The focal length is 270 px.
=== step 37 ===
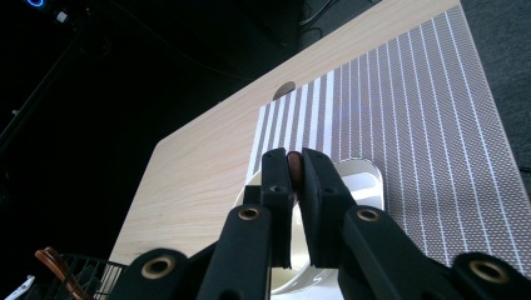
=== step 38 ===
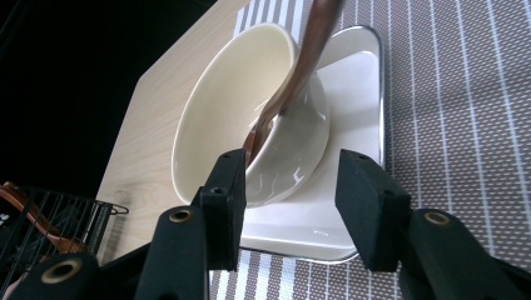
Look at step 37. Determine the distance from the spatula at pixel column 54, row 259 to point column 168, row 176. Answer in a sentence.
The real-world distance between the spatula at pixel column 54, row 259 and point column 168, row 176 is approximately 26.9 centimeters.
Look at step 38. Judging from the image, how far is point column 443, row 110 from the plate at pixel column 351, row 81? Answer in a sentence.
Point column 443, row 110 and the plate at pixel column 351, row 81 are 6.5 centimeters apart.
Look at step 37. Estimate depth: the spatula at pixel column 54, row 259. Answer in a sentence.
Seen from the camera, the spatula at pixel column 54, row 259 lies at a depth of 44.1 centimeters.
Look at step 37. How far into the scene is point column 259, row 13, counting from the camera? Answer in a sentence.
Point column 259, row 13 is at a depth of 164.4 centimeters.
